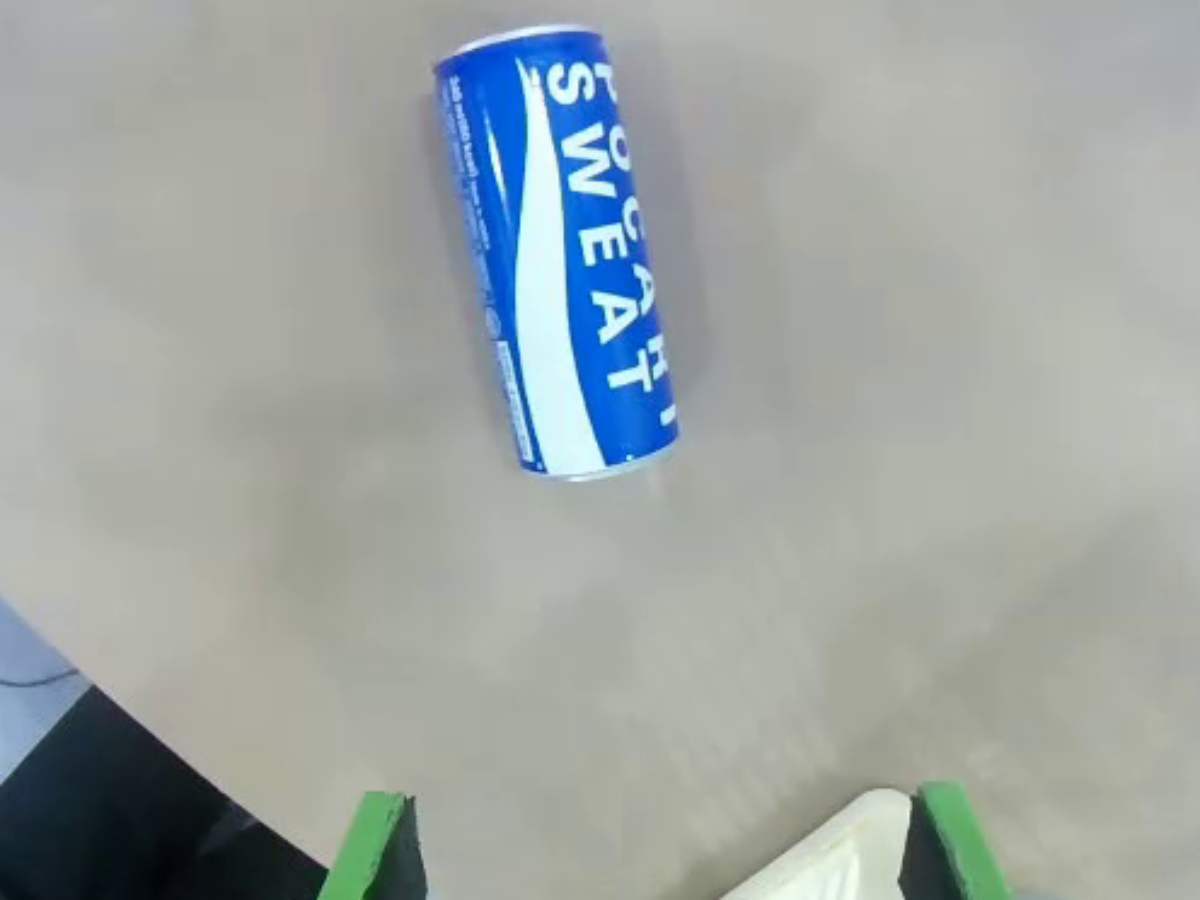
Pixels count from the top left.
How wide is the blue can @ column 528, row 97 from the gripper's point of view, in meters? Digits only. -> 0.049
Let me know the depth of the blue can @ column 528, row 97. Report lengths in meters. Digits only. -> 0.213
